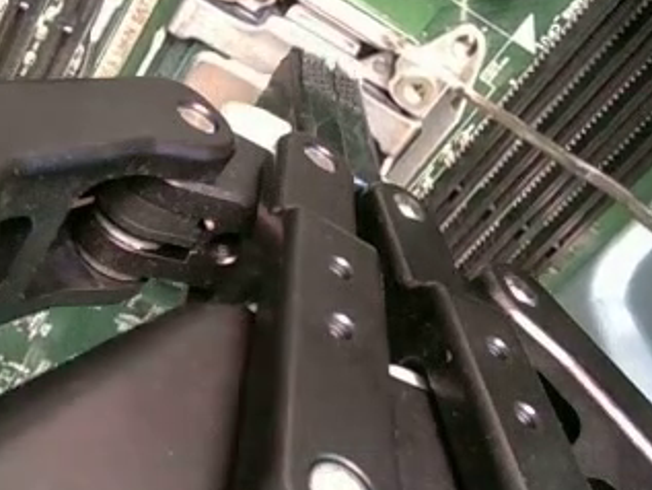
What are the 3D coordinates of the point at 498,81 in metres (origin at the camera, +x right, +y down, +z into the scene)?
(0.038, -0.037, 0.187)

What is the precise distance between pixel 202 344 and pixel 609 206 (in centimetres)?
14.6

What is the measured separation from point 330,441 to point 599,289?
0.16 m

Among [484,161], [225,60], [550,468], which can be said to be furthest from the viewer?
[484,161]

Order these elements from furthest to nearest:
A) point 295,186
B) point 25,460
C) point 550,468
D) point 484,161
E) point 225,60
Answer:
point 484,161
point 225,60
point 295,186
point 550,468
point 25,460

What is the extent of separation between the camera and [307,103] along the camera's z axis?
14.9cm

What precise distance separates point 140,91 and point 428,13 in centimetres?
8.5

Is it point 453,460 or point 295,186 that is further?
point 295,186

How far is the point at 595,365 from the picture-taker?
124 millimetres

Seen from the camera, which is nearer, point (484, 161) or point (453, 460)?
point (453, 460)

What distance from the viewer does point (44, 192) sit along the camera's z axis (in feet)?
0.30

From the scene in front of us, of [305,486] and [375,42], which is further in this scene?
[375,42]

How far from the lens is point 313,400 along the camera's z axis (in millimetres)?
76

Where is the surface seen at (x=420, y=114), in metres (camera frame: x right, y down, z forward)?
(0.021, -0.029, 0.184)

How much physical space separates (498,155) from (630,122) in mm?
29

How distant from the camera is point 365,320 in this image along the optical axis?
93mm

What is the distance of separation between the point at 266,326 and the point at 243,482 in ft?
0.07

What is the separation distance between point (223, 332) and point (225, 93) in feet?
0.33

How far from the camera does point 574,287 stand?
0.22 meters

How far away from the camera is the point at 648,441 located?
11.2 centimetres

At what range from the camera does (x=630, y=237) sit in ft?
0.69

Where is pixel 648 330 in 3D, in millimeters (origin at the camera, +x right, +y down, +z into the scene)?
(75, 20, 198)

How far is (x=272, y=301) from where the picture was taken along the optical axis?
0.292 feet
